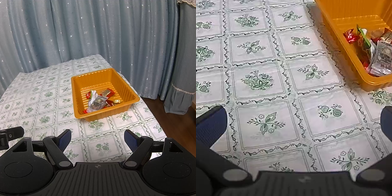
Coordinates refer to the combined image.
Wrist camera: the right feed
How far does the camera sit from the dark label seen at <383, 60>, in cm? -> 38.5 cm
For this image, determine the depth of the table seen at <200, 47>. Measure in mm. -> 442 mm
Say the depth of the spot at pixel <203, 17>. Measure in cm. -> 49.4 cm
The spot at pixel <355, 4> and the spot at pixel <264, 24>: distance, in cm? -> 22.0 cm
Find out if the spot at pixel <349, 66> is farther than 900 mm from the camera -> no
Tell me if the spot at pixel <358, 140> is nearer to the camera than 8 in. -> no
